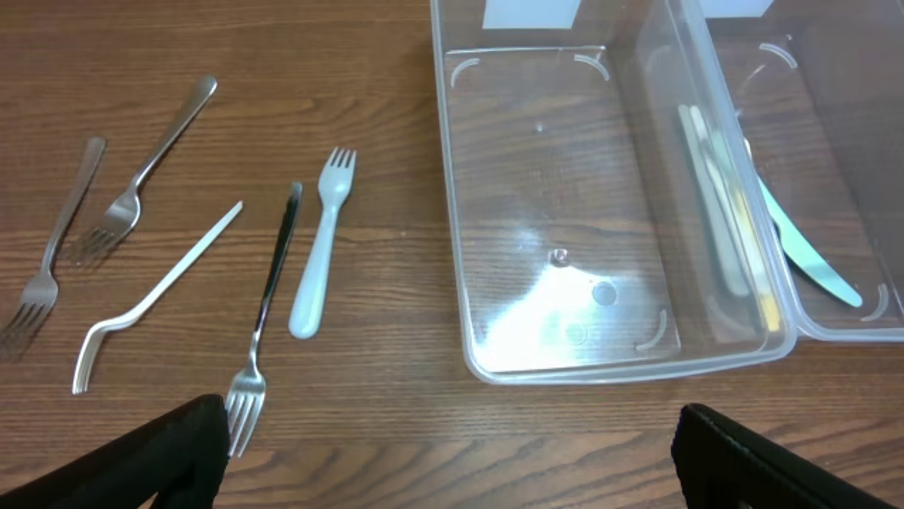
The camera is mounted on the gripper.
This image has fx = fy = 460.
Query: Along the image's horizontal axis, which side of the shorter fork at (38, 294) do the jaws fall on?
Result: Right.
Query: With the white plastic utensil at (334, 185) as the reference, is the shorter fork at (38, 294) to its left or right in the image?
Result: Left.
Query: Up or down in the image: which way must the shorter fork at (38, 294) move to reach the white plastic utensil at (334, 185)?
Result: Up.
